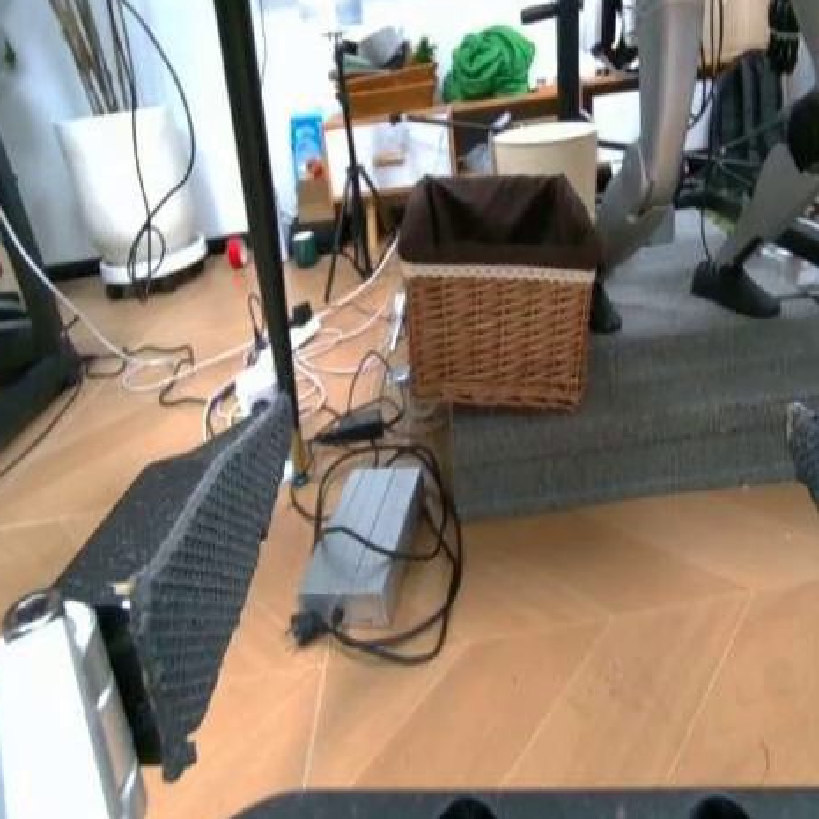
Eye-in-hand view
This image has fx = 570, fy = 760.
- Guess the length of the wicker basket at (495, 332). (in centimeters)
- 29.3 centimeters
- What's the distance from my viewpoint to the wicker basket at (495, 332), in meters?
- 0.925 meters
